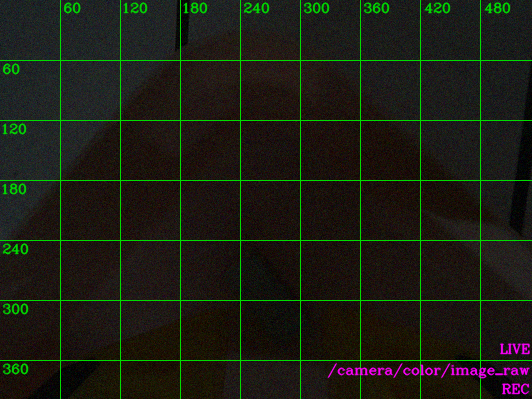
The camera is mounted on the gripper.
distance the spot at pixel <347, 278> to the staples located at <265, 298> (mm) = 25
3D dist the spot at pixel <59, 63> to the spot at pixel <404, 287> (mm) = 127
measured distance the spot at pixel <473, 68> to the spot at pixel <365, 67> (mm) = 29
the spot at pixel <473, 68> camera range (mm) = 89
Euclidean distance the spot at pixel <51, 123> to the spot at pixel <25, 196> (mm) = 26
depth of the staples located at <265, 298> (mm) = 96
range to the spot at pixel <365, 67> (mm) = 93
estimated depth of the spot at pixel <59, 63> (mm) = 104
